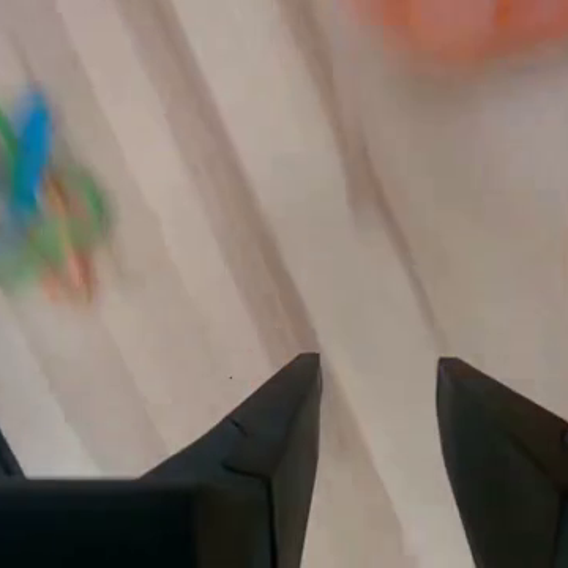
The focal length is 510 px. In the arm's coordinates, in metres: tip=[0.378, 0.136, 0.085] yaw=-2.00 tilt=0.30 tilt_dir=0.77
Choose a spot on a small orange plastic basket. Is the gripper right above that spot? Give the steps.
Small orange plastic basket: at (456, 30)
Spot straight below the gripper: (428, 280)
Offset right in the picture ≈ 0.006 m
Offset up in the picture ≈ 0.084 m
Picture right, in the arm's axes = (cos(yaw), sin(yaw)) = (cos(-2.00), sin(-2.00)) = (-0.416, -0.909)
Picture up, in the arm's axes = (-sin(yaw), cos(yaw)) = (0.909, -0.416)
Move = offset right · picture right + offset up · picture up = 0.006 · (-0.416, -0.909) + 0.084 · (0.909, -0.416) = (0.074, -0.040) m
Goal = tip + move = (0.378, 0.136) + (0.074, -0.040) = (0.452, 0.096) m
Distance to move = √(0.074² + (-0.040)²) = 0.084 m
Lined up (within 0.02 m)? 0.084 ≥ 0.02, so no
